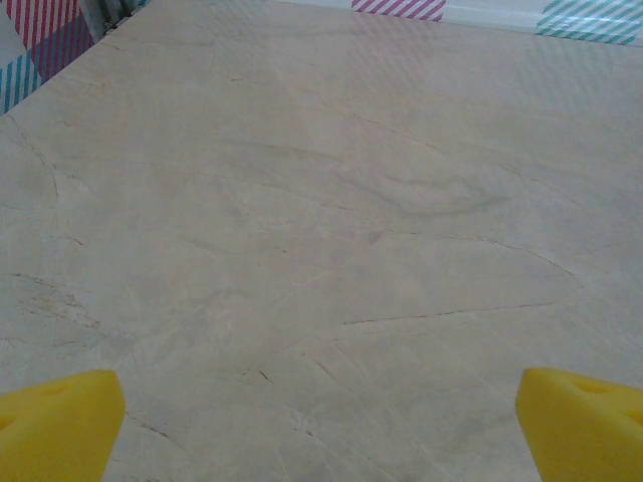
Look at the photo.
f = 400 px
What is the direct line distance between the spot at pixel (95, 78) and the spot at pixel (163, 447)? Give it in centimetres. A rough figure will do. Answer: 27 cm.
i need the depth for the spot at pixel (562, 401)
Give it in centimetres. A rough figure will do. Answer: 8 cm.
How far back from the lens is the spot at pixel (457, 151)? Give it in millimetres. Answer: 251 mm.
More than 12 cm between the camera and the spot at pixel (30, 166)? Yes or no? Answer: Yes.
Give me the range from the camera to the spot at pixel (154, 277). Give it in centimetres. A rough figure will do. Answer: 18 cm.
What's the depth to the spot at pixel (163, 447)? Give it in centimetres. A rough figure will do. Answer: 14 cm.
